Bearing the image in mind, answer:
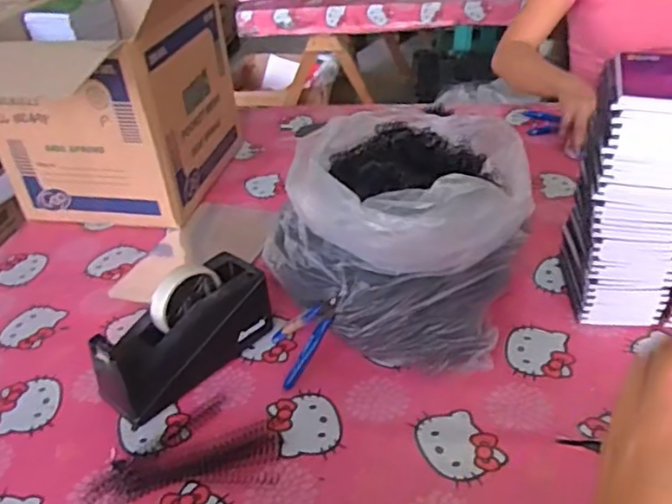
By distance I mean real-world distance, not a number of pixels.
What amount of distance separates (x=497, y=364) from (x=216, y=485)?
1.096ft

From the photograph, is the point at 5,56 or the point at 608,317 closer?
the point at 608,317

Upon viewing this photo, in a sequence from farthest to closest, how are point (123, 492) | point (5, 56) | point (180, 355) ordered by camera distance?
point (5, 56), point (180, 355), point (123, 492)

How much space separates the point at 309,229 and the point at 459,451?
11.51 inches

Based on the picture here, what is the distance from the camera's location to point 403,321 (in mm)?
693

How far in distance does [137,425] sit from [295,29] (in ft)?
6.360

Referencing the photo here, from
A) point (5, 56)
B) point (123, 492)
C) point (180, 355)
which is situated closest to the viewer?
point (123, 492)

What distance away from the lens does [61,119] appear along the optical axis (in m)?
0.959

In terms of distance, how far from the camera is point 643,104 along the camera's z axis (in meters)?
0.582

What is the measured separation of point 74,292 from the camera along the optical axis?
2.895 ft

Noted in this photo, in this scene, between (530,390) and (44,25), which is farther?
(44,25)

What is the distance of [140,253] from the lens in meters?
0.976

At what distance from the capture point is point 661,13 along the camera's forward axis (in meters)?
1.285

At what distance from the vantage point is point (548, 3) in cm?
128.5

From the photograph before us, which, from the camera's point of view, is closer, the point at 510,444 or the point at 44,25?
the point at 510,444

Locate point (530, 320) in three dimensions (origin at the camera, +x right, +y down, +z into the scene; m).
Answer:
(0.241, 0.085, 0.764)

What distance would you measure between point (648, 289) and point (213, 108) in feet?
2.524

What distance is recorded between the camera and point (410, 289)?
27.40 inches

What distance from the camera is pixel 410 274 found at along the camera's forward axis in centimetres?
69.7

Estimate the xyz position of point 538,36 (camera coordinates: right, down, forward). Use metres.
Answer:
(0.430, -0.457, 1.310)

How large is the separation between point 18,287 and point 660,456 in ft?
2.871

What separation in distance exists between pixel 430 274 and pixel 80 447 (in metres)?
0.421

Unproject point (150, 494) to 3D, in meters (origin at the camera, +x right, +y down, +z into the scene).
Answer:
(-0.180, 0.235, 0.596)
